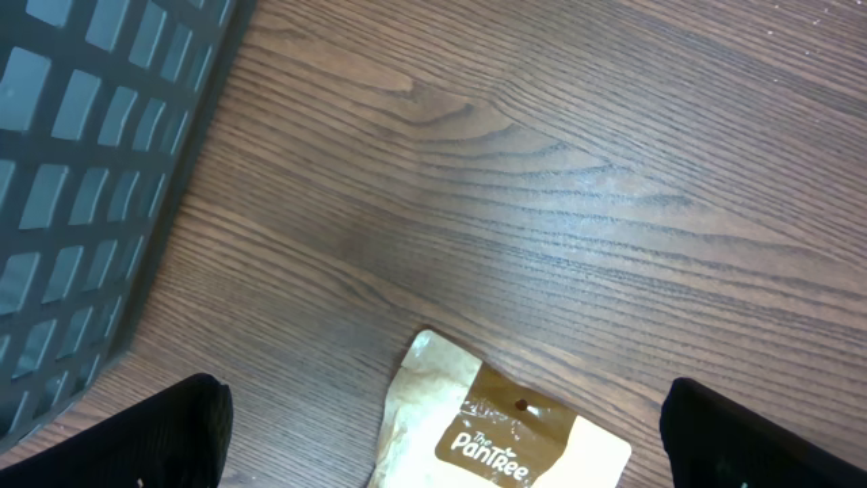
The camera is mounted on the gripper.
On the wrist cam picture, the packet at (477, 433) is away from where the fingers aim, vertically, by 0.144 metres down.
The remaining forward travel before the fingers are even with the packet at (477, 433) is 0.116 metres.
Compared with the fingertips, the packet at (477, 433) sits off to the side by 0.025 metres to the right.
